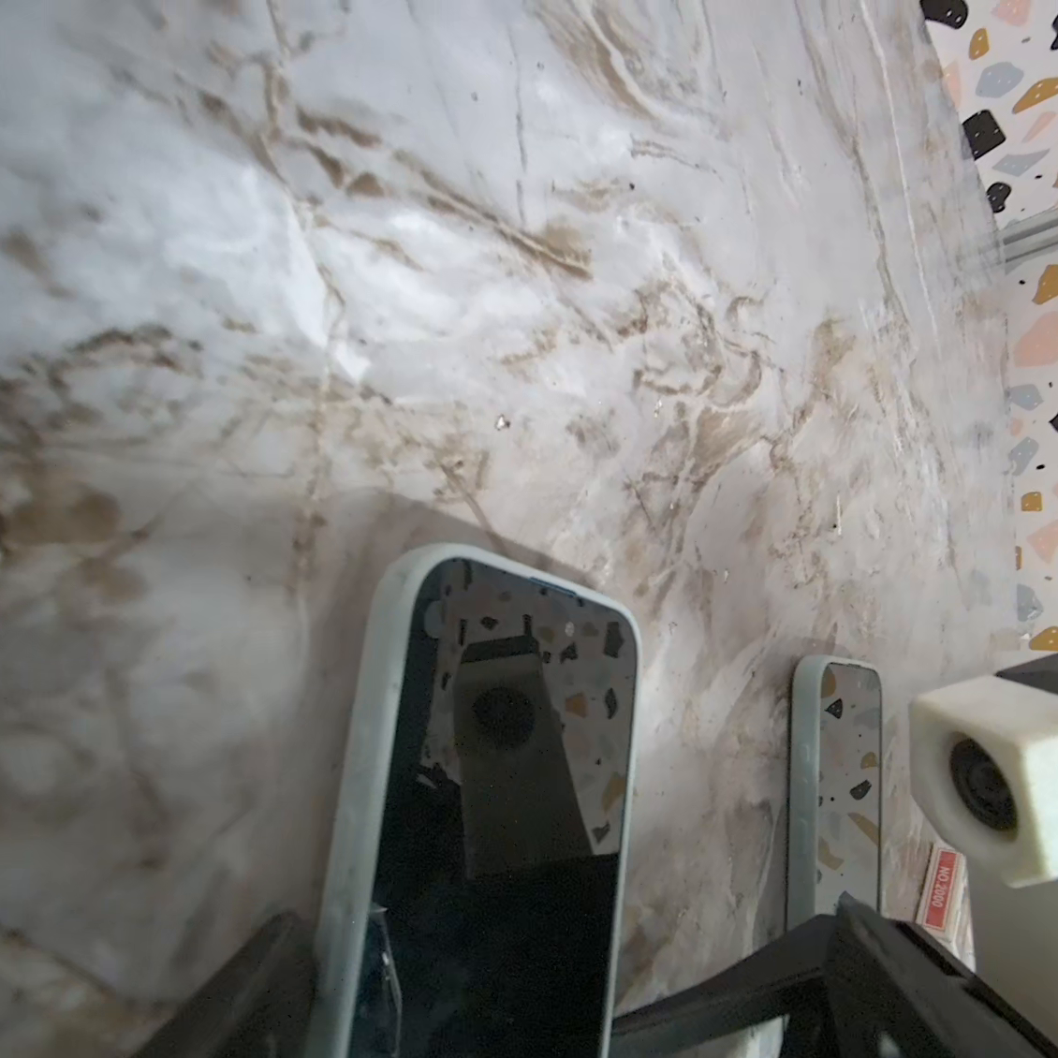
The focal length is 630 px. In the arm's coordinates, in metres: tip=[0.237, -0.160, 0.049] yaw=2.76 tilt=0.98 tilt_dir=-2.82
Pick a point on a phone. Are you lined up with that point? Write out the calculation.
Phone: at (483, 805)
Where the gripper would land if lowered straight down: (465, 899)
Offset right in the picture ≈ 0.004 m
Offset up in the picture ≈ 0.014 m
Picture right, in the arm's axes = (cos(yaw), sin(yaw)) = (cos(2.76), sin(2.76)) = (-0.928, 0.372)
Picture up, in the arm's axes = (-sin(yaw), cos(yaw)) = (-0.372, -0.928)
Move = offset right · picture right + offset up · picture up = 0.004 · (-0.928, 0.372) + 0.014 · (-0.372, -0.928) = (-0.009, -0.012) m
Target = tip + move = (0.237, -0.160) + (-0.009, -0.012) = (0.228, -0.172) m
Length of the move = √((-0.009)² + (-0.012)²) = 0.015 m
Lined up (within 0.02 m)? 0.015 < 0.02, so yes
